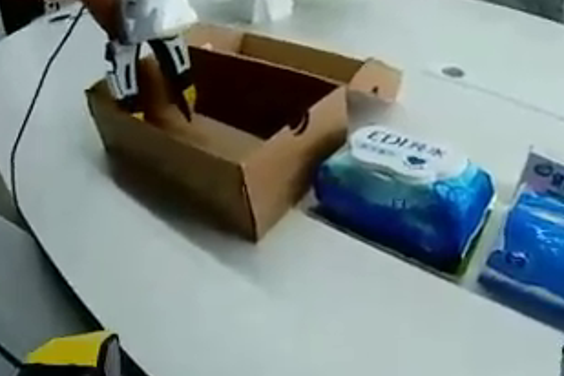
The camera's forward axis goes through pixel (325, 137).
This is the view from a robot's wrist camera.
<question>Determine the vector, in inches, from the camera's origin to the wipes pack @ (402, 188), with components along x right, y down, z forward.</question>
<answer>(2.0, 0.7, 12.2)</answer>
